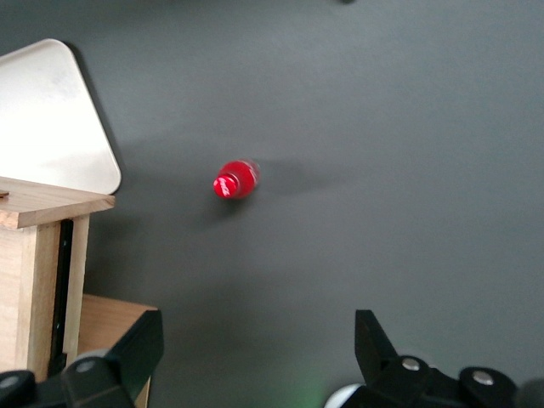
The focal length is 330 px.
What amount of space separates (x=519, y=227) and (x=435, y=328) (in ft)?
0.773

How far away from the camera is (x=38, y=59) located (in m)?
0.554

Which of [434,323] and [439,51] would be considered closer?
[439,51]

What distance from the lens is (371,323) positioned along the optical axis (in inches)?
4.91

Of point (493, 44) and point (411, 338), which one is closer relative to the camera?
point (493, 44)

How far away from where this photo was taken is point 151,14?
0.535m

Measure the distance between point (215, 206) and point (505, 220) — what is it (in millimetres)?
512

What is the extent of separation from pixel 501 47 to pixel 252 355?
693 mm

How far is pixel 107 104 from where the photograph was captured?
0.563 metres

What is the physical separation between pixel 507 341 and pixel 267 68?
66.3 centimetres

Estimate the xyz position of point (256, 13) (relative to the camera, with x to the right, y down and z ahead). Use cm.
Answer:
(-3.2, -31.1, 52.8)

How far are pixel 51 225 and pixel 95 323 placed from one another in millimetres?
295

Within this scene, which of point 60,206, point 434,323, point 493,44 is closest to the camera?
point 60,206

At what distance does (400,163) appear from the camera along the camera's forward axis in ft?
1.838

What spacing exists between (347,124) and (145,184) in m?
0.369

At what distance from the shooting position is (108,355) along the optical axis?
0.357ft

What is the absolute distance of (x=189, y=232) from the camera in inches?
23.58

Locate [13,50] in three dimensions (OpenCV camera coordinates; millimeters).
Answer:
(-447, -262, 553)

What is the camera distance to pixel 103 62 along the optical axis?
0.551 meters

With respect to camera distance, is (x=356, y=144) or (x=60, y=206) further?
(x=356, y=144)

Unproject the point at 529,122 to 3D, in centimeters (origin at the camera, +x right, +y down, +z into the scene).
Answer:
(42.3, -13.6, 54.0)

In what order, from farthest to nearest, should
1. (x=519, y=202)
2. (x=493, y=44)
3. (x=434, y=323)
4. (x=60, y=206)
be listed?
(x=434, y=323) > (x=519, y=202) > (x=493, y=44) > (x=60, y=206)

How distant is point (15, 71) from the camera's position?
559mm
